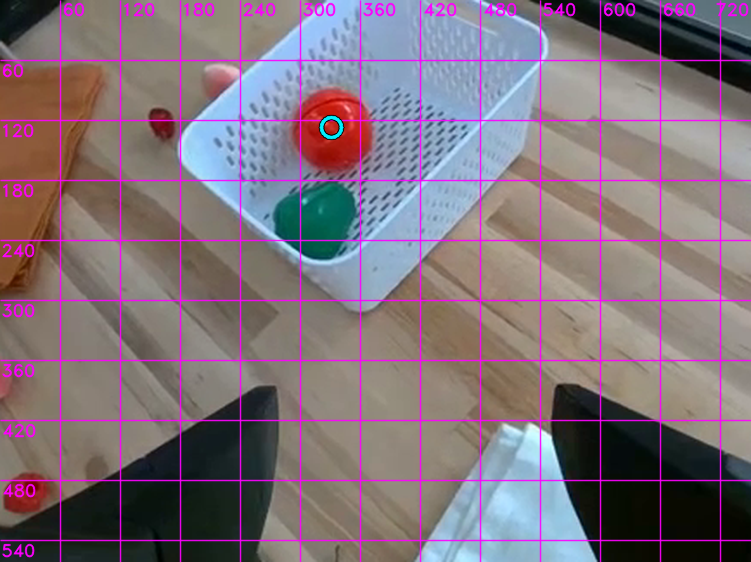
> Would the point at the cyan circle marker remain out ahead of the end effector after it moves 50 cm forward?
No.
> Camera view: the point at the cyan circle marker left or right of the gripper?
left
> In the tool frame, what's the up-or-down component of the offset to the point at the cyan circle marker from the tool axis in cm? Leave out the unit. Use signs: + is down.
-4.0
